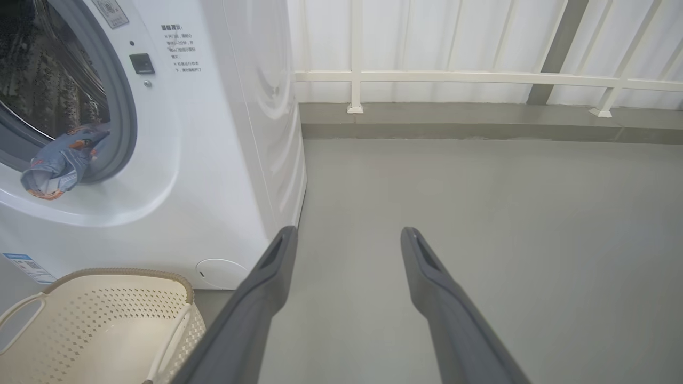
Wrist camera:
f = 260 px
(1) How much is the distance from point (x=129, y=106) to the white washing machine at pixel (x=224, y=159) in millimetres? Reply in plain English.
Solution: Somewhere around 134 mm.
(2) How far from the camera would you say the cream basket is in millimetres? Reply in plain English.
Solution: That's 512 mm.
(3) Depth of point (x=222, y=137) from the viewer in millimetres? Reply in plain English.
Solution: Close to 338 mm.
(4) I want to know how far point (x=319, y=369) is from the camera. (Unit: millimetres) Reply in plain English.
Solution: Somewhere near 473 mm.
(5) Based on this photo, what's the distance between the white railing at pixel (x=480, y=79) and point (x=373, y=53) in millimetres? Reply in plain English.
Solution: The distance is about 476 mm.
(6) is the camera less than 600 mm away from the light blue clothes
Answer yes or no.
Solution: yes
